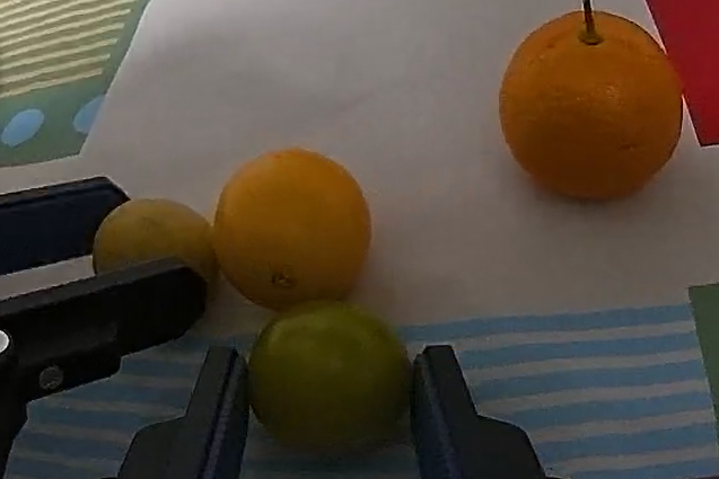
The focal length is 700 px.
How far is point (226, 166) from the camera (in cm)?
18.4
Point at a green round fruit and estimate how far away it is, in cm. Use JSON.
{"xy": [327, 380], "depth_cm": 11.1}
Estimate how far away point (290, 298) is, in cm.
13.4
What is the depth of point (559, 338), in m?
0.129
